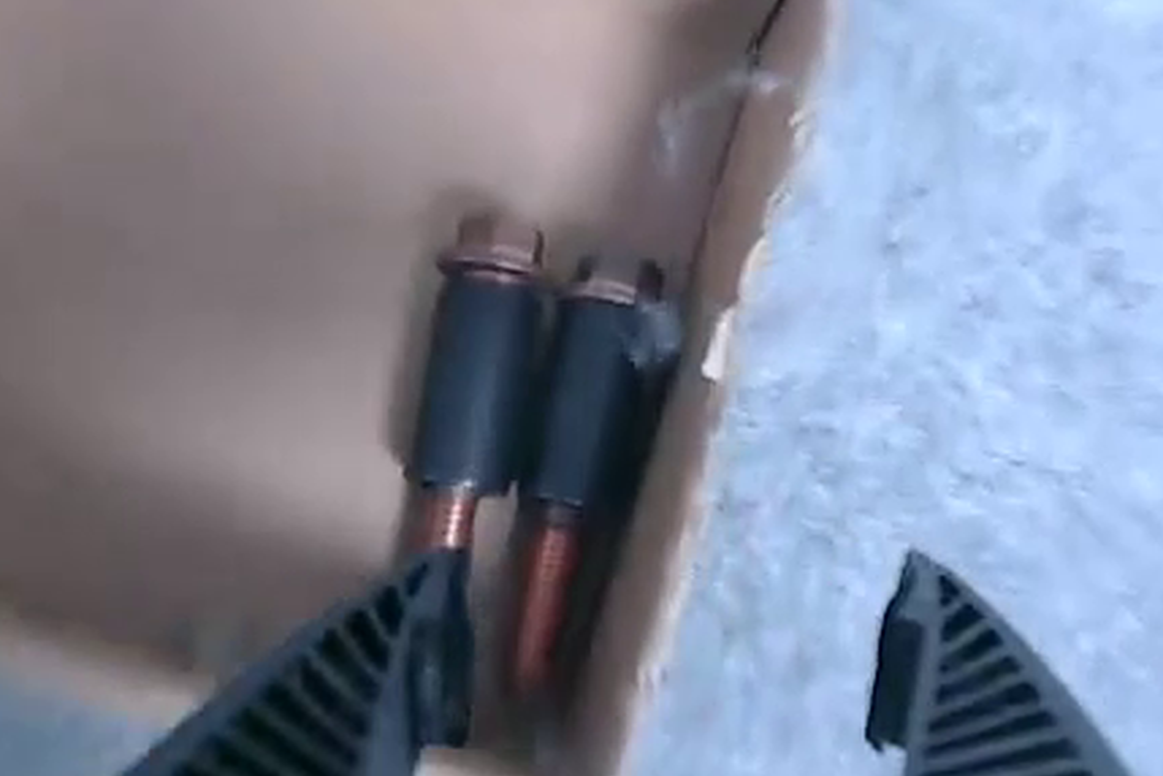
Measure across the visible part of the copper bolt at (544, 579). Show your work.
Real size ≈ 3.3 cm
Edges: (521, 698), (559, 507)
Apparent size = sqrt((559 - 521)^2 + (698 - 507)^2) = 195 px
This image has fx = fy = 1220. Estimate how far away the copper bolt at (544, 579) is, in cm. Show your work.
Depth = focal length * real size / apparent size = 1220 * 3.3 / 195 = 20.6 cm
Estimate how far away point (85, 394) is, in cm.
21.4
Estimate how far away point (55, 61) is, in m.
0.227
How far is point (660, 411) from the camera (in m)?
0.211
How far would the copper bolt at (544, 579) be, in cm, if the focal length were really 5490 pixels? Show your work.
Depth = focal length * real size / apparent size = 5490 * 3.3 / 195 = 92.9 cm
